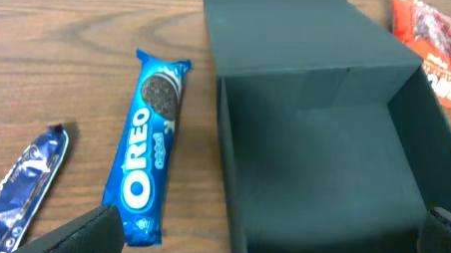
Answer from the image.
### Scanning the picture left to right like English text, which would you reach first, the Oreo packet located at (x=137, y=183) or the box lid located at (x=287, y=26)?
the Oreo packet

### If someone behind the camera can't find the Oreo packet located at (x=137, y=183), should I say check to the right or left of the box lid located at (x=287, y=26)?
left

